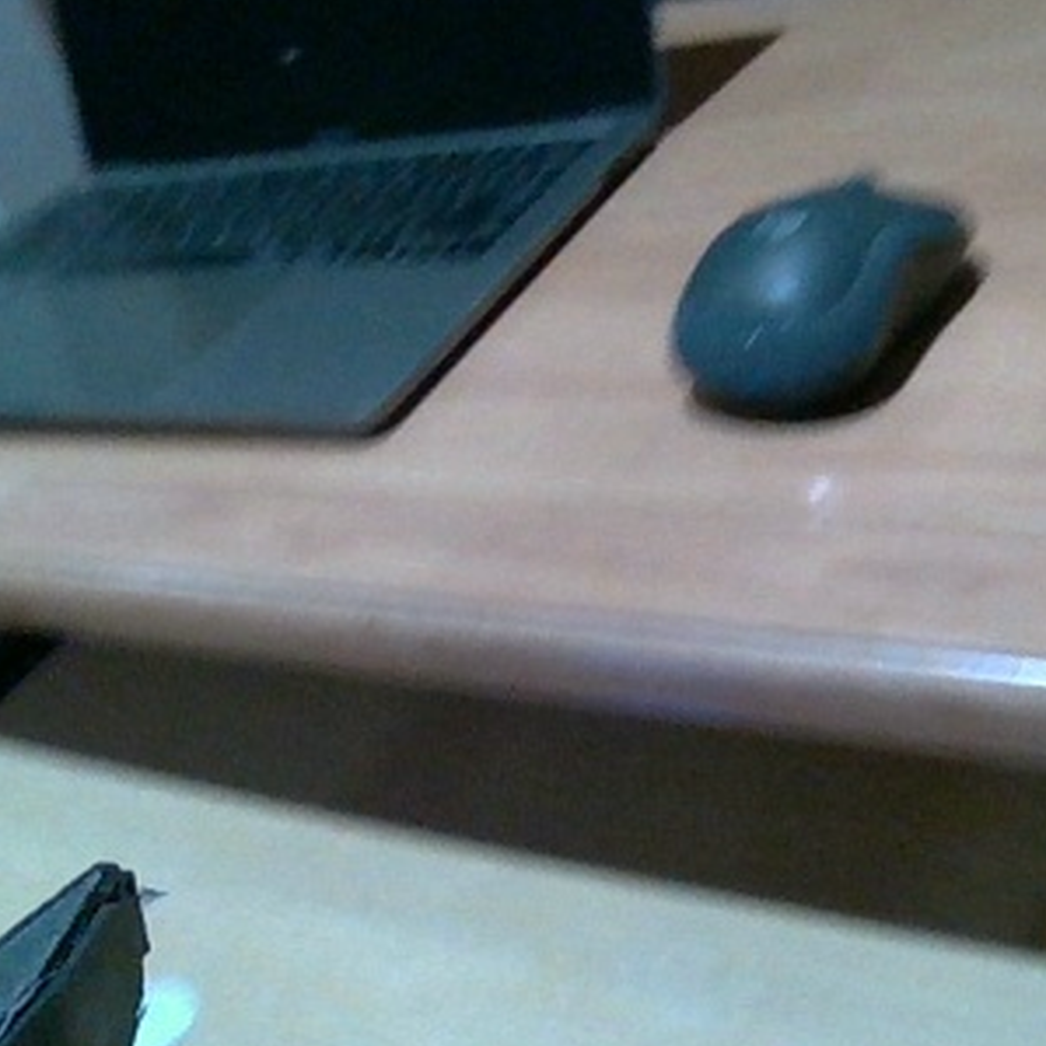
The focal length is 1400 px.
Question: With +z pointing forward from the camera, does the laptop at (274, 278) have the lesser z coordinate compared with the mouse at (813, 292)?
A: no B: yes
Answer: A: no

Question: If the robot shifts sideways to the camera's right, does it go toward or away from the mouse at (813, 292)?
A: toward B: away from
Answer: A: toward

Question: Which statement about distance from the camera is true: the mouse at (813, 292) is nearer or the laptop at (274, 278) is nearer?
A: the laptop is nearer B: the mouse is nearer
Answer: B: the mouse is nearer

Question: From the camera's view, to catch the laptop at (274, 278) before it topples sideways into the mouse at (813, 292), put the support on its right or left side?
A: right B: left
Answer: A: right

